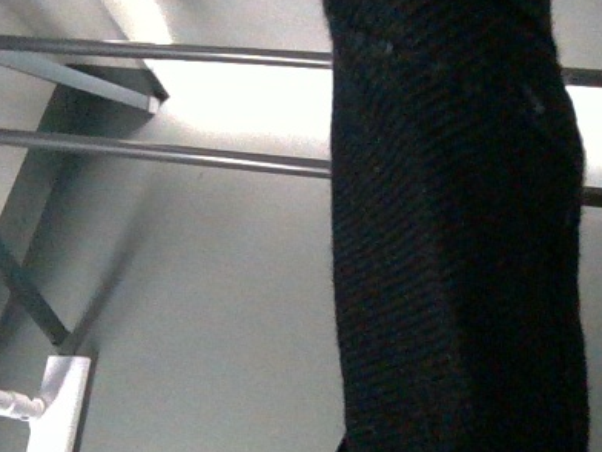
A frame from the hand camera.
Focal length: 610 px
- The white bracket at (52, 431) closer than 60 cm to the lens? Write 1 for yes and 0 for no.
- 0
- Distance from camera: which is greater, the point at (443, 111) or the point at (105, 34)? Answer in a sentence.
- The point at (105, 34) sits farther back.
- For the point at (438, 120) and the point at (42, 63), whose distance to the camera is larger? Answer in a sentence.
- The point at (42, 63) is farther.
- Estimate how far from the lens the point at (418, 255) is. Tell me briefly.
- Close to 6.1 cm.
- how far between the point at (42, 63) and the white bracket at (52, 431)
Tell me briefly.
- Around 78.3 cm, point to point.
